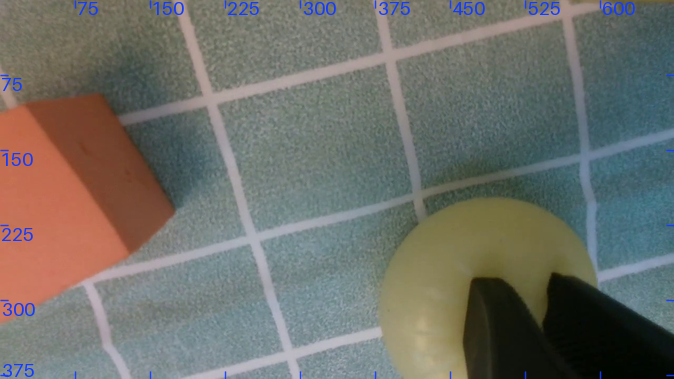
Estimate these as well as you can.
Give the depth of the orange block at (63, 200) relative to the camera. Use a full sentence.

The estimated depth of the orange block at (63, 200) from the camera is 9.1 centimeters.

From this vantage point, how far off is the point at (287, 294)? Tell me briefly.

The point at (287, 294) sits 13.9 centimeters from the camera.

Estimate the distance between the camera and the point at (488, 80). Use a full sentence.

The z-distance from the camera to the point at (488, 80) is 12.8 centimeters.

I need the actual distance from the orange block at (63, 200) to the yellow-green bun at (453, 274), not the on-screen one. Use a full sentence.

The vector from the orange block at (63, 200) to the yellow-green bun at (453, 274) has a length of 8.3 centimeters.

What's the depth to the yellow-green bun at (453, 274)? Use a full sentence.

Relative to the camera, the yellow-green bun at (453, 274) sits at a depth of 11.1 centimeters.

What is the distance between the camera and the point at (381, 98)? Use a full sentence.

The image puts the point at (381, 98) at a depth of 12.7 centimeters.

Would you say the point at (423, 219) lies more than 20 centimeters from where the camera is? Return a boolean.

False

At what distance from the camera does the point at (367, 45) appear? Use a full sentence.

The range from the camera to the point at (367, 45) is 12.3 centimeters.

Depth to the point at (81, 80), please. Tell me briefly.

The depth of the point at (81, 80) is 12.0 centimeters.

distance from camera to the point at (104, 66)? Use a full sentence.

The distance between the lens and the point at (104, 66) is 11.9 centimeters.

